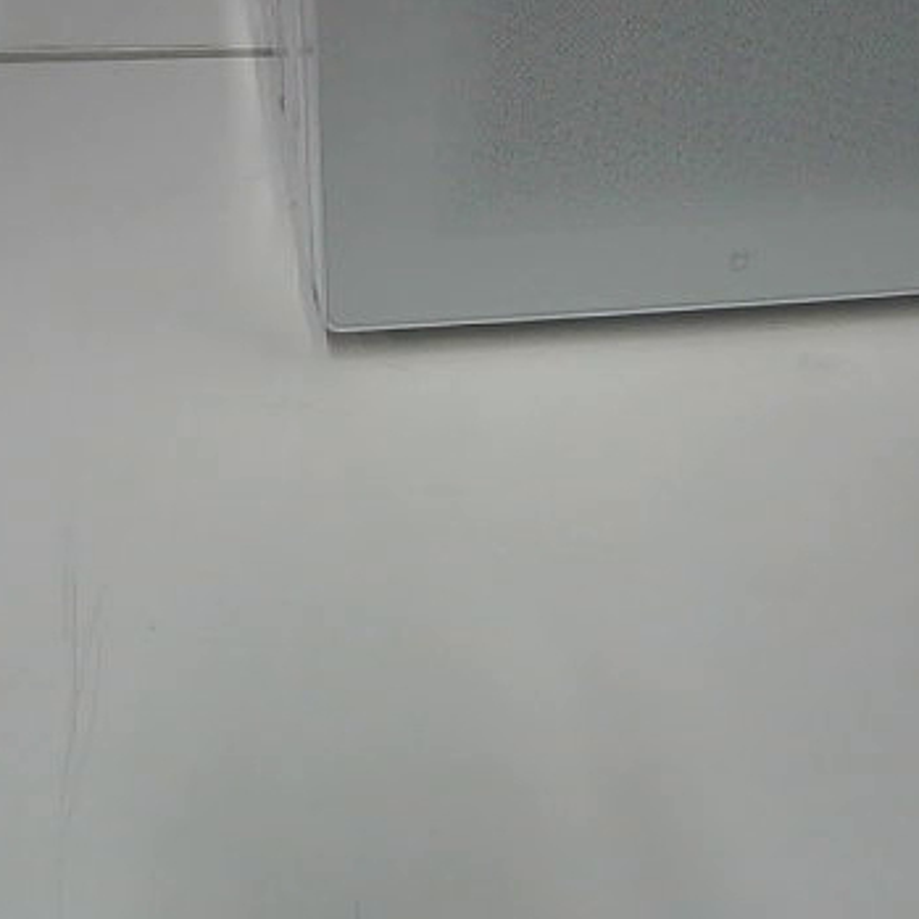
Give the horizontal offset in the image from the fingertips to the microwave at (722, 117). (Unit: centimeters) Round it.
Lining my fingers up with the microwave at (722, 117) takes a sideways move of 9 centimetres to the right.

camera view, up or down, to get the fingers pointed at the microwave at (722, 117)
Seen from the hand camera, aiming at the microwave at (722, 117) calls for a shift up.

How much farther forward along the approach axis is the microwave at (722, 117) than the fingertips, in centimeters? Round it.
Moving straight along its axis, the tool tip reaches the level of the microwave at (722, 117) after 41 centimetres.

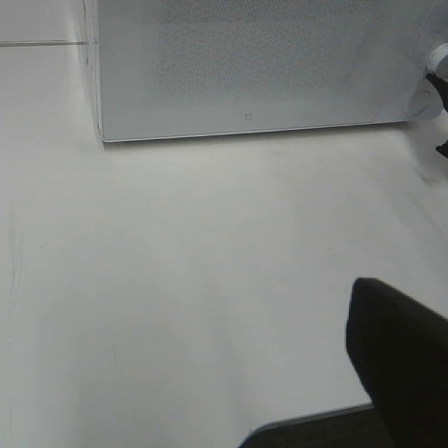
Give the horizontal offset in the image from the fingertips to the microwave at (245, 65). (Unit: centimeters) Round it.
Lining my fingers up with the microwave at (245, 65) takes a sideways move of 9 centimetres to the right.

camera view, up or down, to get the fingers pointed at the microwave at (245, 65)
Seen from the hand camera, aiming at the microwave at (245, 65) calls for a shift up.

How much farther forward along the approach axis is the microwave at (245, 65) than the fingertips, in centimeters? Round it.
Moving straight along its axis, the tool tip reaches the level of the microwave at (245, 65) after 41 centimetres.

